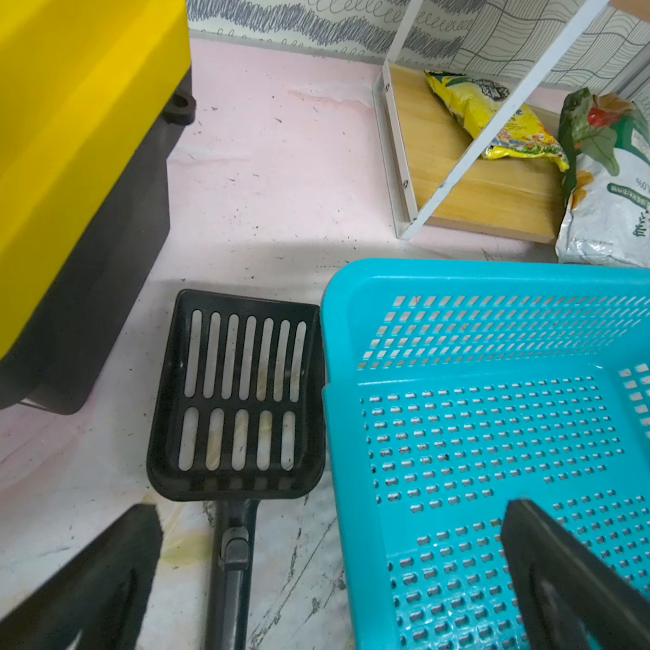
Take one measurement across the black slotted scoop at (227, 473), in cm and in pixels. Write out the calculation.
True size ≈ 9.7 cm
Edge pixels: (147, 463), (315, 484)
Size in the image = √((315 − 147)² + (484 − 463)²) = 169 px
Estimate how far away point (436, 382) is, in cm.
28.5
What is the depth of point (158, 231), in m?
0.246
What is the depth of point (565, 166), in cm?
36.7
